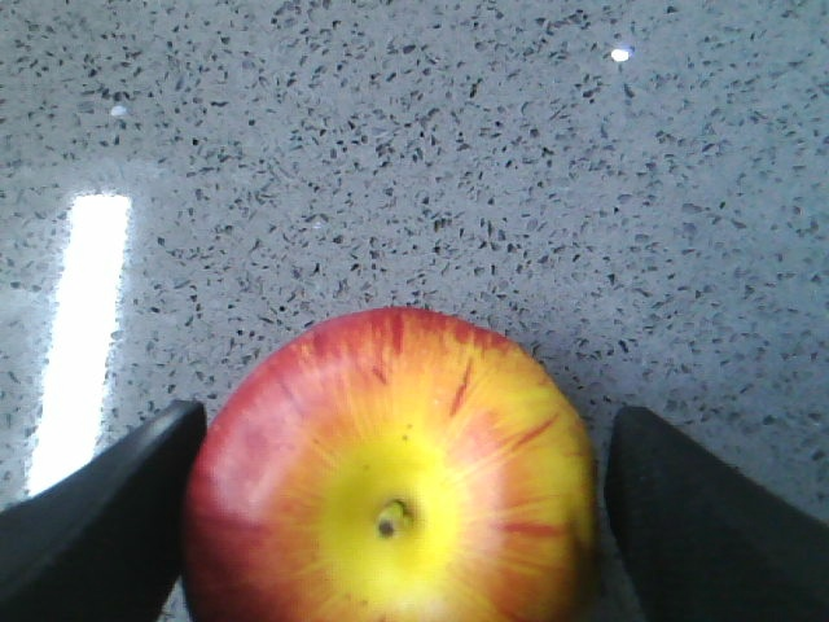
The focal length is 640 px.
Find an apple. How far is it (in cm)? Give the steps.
Pixel: (395, 472)
Opposite edges: (194, 465), (593, 465)
Apparent span = 593 − 194 = 399 px
Physical span ≈ 6.5 cm
Depth = focal length × physical span ÷ apparent span = 640 × 6.5 ÷ 399 = 10.4 cm
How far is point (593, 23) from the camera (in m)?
0.178
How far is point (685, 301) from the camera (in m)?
0.163
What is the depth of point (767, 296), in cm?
16.3
